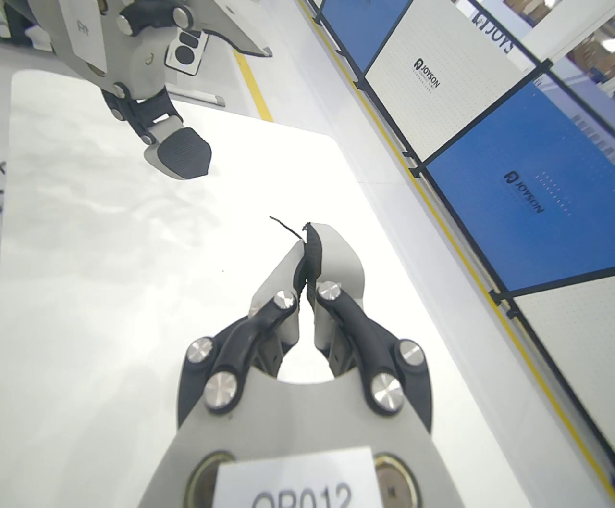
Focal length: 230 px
Which is closer to where the photo was taken from, the spot at (488, 151) or the spot at (297, 230)?
Going with the spot at (297, 230).
Depth reading at the spot at (452, 67)?
185 centimeters.
Depth comparison between the spot at (234, 82) and the spot at (457, 234): which is farther?
The spot at (457, 234), by depth.
Hey, which is nearer the camera, the spot at (204, 11) or the spot at (419, 142)?
Going with the spot at (204, 11).
